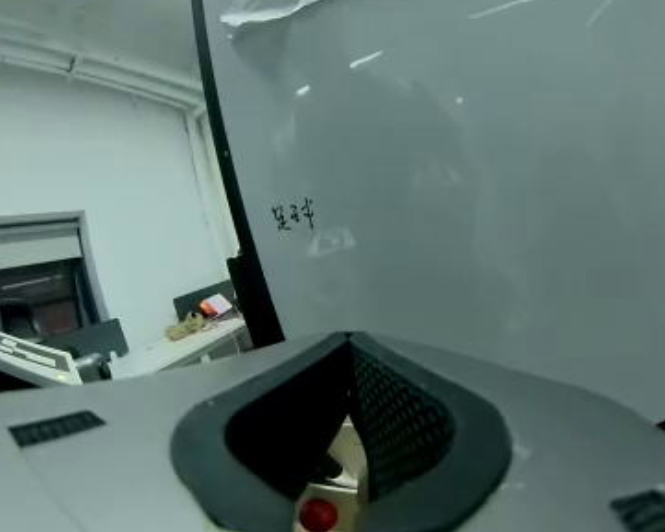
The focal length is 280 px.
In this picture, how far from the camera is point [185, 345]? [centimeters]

roughly 162.0 centimeters

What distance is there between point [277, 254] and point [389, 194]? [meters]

roughly 0.134 meters

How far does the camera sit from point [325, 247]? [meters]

roughly 0.268 meters

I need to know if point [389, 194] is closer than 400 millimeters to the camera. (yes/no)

yes

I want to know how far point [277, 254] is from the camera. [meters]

roughly 0.293 meters

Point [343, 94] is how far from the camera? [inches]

roughly 8.8 inches

